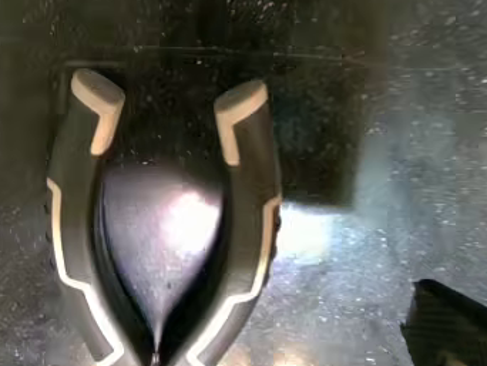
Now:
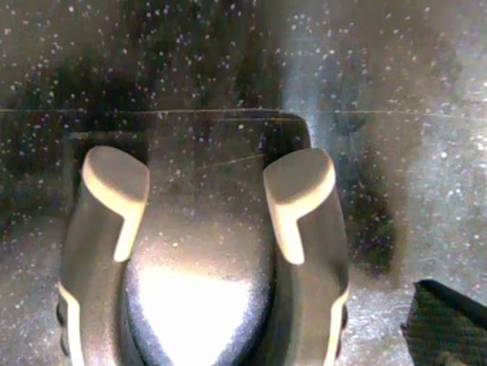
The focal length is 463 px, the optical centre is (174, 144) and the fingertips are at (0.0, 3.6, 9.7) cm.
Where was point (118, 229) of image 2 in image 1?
[95, 126]
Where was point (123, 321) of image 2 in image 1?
[98, 221]
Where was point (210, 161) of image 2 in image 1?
[174, 91]
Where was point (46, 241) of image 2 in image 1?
[42, 154]
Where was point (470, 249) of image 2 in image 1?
[391, 184]
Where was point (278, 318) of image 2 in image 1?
[226, 228]
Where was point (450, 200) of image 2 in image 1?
[371, 137]
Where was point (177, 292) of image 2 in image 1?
[146, 206]
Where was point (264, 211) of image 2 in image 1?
[215, 134]
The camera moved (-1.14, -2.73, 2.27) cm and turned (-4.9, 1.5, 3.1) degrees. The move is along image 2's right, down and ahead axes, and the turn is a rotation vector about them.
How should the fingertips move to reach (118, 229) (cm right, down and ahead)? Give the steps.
In image 1: (95, 126)
Lens distortion: small
Without the rotation = (95, 126) rotated by (4.9, -1.5, -3.1) degrees = (80, 91)
Parallax in y = 91 - 229 = -138 px
Pixels from centre = 91 - 144 = -53 px
Depth = (focal length · move down - pixels from centre · move ahead) / parallax = (463 · (-2.73) - (-53) · 2.27) / (-138) = (-1263.99 - (-120.31)) / (-138) = -1143.68 / (-138) = 8.3 cm
Right of the camera = (x - centre x) · depth / focal length = (118 - 174) · 8.3 / 463 = -1.0 cm
Down from the camera = (y - centre y) · depth / focal length = (229 - 144) · 8.3 / 463 = 1.5 cm
Offset = (right, down, depth) - fingertips = (-1.0, 1.5, 8.3) - (0.0, 3.6, 9.7) = (-1.0, -2.1, -1.4) cm
Between the fingers? no
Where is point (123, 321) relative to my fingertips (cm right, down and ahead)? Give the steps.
In image 1: (98, 221)
Lens distortion: small
Without the rotation = (98, 221) rotated by (4.9, -1.5, -3.1) degrees = (90, 185)
Parallax in y = 185 - 321 = -136 px
Pixels from centre = 185 - 144 = 41 px
Depth = (focal length · move down - pixels from centre · move ahead) / parallax = (463 · (-2.73) - 41 · 2.27) / (-136) = (-1263.99 - 93.07) / (-136) = -1357.06 / (-136) = 10.0 cm
Right of the camera = (x - centre x) · depth / focal length = (123 - 174) · 10.0 / 463 = -1.1 cm
Down from the camera = (y - centre y) · depth / focal length = (321 - 144) · 10.0 / 463 = 3.8 cm
Offset = (right, down, depth) - fingertips = (-1.1, 3.8, 10.0) - (0.0, 3.6, 9.7) = (-1.1, 0.2, 0.3) cm
Between the fingers? yes
